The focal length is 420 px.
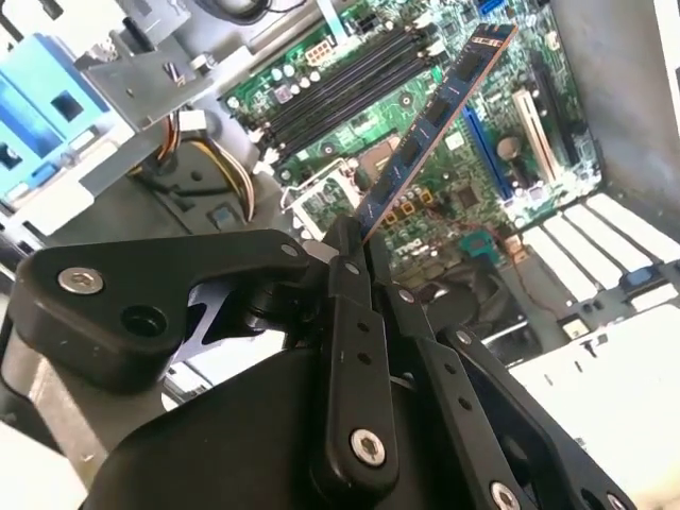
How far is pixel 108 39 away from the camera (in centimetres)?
21.7

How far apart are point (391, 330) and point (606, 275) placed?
0.274 meters

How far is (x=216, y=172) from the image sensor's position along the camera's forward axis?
374 millimetres

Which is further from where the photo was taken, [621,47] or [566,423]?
[566,423]

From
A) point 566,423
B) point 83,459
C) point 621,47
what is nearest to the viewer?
point 83,459

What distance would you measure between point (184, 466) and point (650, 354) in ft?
1.990

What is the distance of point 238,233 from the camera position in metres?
0.105

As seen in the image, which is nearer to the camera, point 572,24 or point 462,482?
point 462,482

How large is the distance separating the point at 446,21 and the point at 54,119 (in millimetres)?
267

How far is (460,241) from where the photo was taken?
1.323 feet

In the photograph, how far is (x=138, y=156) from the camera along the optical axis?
27.8 cm

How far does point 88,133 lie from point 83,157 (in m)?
0.014

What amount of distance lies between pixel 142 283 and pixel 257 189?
31.7 cm

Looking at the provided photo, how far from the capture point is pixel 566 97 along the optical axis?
33.9 cm

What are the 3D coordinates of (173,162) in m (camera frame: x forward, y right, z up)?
(0.370, -0.146, 0.082)

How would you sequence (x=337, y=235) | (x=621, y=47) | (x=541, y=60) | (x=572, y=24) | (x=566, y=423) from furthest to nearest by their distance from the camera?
(x=566, y=423) → (x=541, y=60) → (x=572, y=24) → (x=621, y=47) → (x=337, y=235)

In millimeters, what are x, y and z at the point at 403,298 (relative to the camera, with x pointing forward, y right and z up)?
(119, 18, -12)

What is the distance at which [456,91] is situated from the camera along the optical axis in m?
0.139

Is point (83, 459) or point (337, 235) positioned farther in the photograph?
point (337, 235)

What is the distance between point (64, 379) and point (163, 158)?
0.280 metres

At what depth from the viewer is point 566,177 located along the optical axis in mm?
374

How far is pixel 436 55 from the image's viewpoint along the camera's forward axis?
30.7 cm

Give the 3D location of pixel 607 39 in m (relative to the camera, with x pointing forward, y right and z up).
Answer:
(0.266, 0.171, 0.137)
